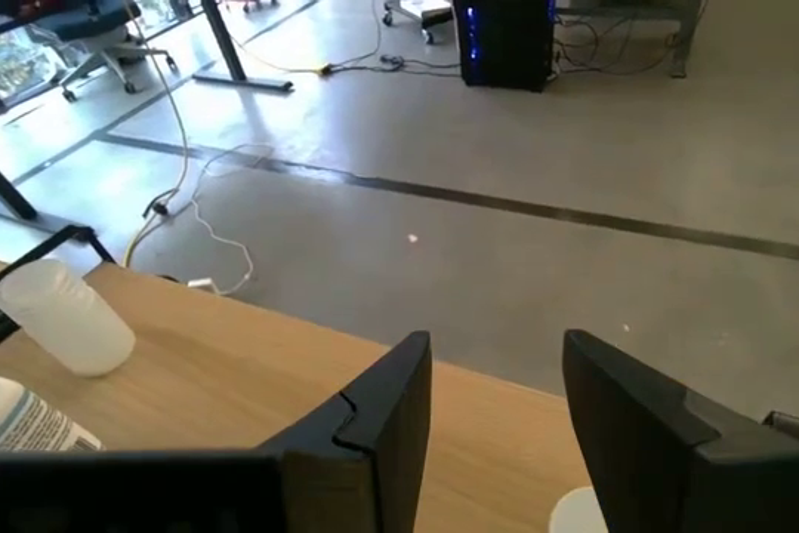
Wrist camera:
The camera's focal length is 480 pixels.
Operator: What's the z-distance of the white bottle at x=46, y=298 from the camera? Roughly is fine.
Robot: 0.22 m
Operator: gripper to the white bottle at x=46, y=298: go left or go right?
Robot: left
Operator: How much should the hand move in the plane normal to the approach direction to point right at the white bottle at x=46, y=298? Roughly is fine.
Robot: left 0.20 m, down 0.04 m
